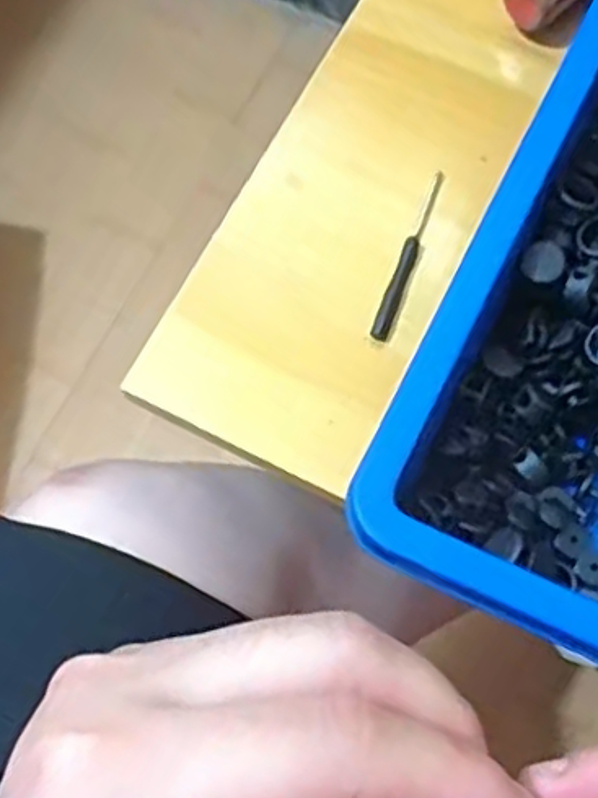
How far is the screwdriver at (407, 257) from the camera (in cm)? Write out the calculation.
Edge pixels: (442, 172), (376, 343)
Physical size across the view ≈ 7.4 cm
Apparent size = sqrt((442 - 376)^2 + (343 - 172)^2) = 183 px
Focal length ≈ 930 px
Distance = focal length * physical size / apparent size = 930 * 7.4 / 183 = 37.6 cm
